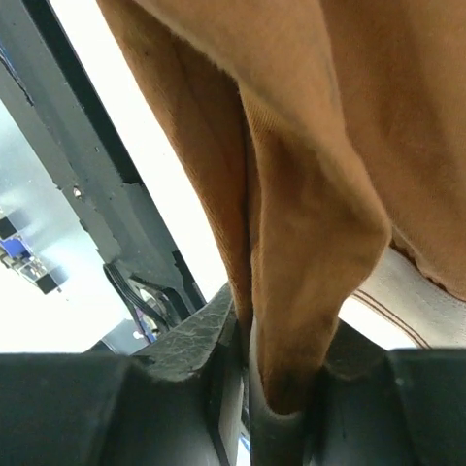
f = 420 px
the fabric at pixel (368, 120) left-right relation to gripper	right
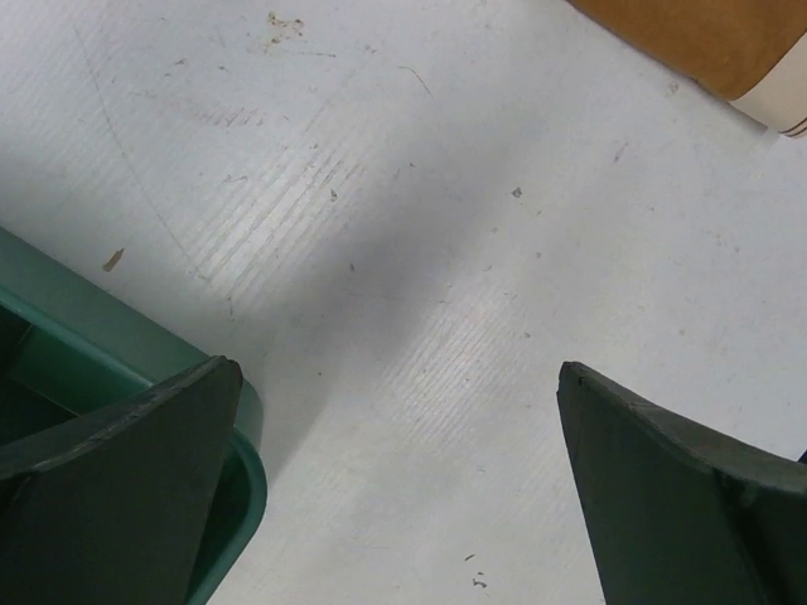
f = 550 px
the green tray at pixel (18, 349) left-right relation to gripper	left
